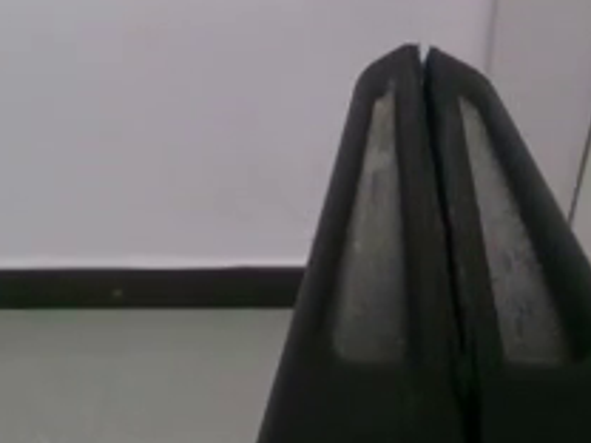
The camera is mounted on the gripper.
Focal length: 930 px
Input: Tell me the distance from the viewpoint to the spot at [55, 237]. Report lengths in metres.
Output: 1.111 m
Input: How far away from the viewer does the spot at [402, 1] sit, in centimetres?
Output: 85.6 cm
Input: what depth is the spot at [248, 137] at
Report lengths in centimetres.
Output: 99.1 cm
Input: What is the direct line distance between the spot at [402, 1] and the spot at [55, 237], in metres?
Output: 0.505 m
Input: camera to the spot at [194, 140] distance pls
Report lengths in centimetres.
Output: 99.2 cm
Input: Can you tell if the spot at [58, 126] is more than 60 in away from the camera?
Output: no
